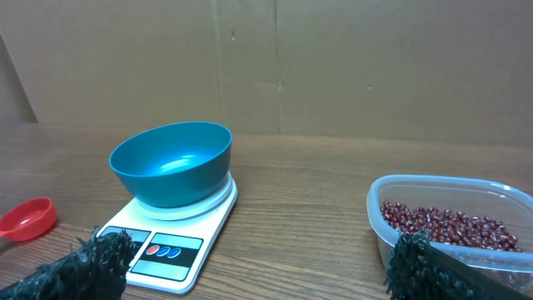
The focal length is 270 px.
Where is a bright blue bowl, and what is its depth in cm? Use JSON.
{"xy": [169, 162], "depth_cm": 45.0}
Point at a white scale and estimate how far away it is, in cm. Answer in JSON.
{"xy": [176, 232], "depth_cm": 33.7}
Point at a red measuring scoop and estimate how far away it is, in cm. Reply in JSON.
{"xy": [30, 219], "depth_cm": 38.9}
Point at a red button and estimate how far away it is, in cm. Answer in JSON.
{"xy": [154, 248], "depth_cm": 31.8}
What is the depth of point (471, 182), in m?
0.303
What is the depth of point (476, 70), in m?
0.490
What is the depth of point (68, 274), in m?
0.067
